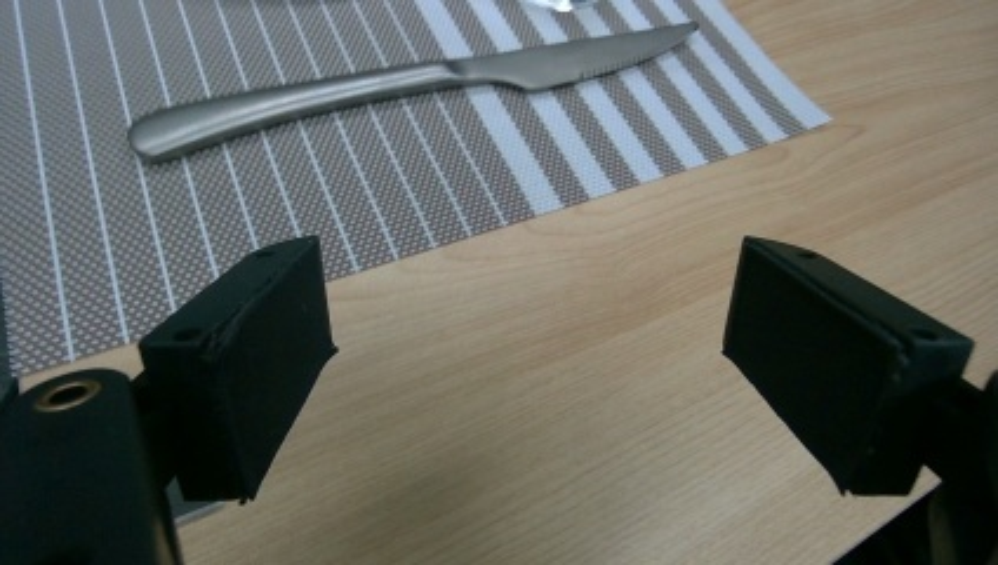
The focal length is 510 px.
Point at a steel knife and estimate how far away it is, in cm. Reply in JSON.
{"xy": [401, 81], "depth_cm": 18.9}
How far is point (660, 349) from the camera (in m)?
0.166
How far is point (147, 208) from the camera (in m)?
0.157
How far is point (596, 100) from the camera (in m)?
0.210
